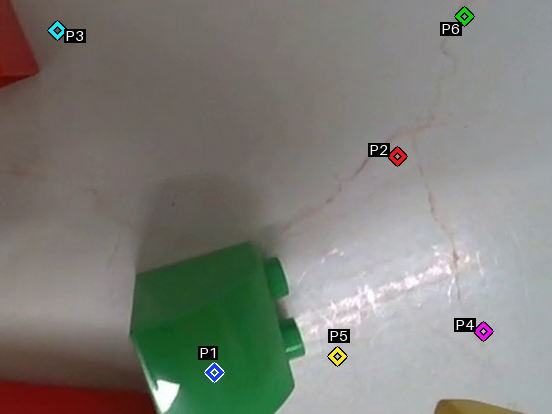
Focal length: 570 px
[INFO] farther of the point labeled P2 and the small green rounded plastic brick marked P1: the point labeled P2
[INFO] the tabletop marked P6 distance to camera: 13 centimetres
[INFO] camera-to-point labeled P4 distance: 16 centimetres
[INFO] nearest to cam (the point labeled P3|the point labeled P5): the point labeled P3
